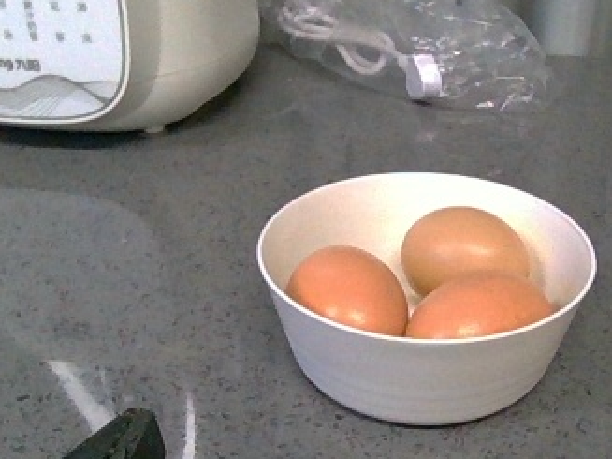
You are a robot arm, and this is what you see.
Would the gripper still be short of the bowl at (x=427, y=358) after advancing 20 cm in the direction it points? no
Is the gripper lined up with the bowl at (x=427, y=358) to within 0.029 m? no
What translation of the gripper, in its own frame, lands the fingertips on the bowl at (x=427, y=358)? right: 0.3 cm, down: 6.6 cm, forward: 10.3 cm
